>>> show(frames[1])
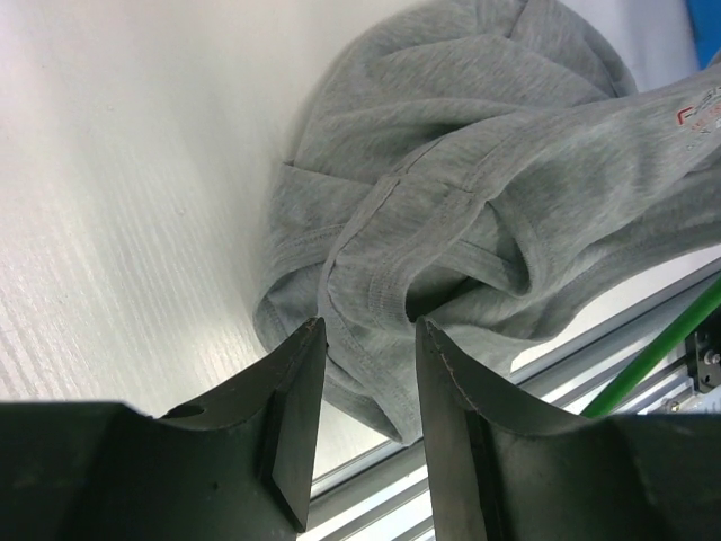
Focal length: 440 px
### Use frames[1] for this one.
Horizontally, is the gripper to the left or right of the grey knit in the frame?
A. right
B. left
B. left

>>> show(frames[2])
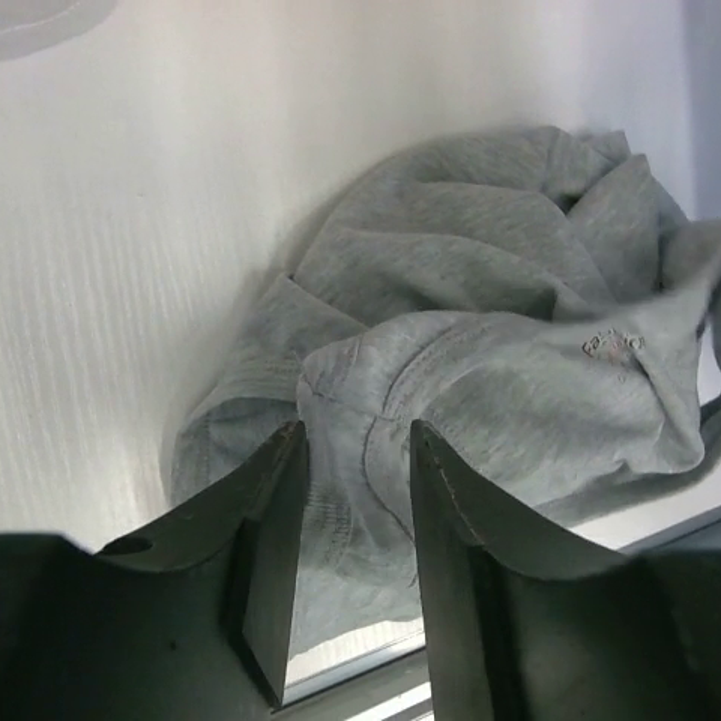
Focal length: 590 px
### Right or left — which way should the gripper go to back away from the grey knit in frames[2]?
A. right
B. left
B. left

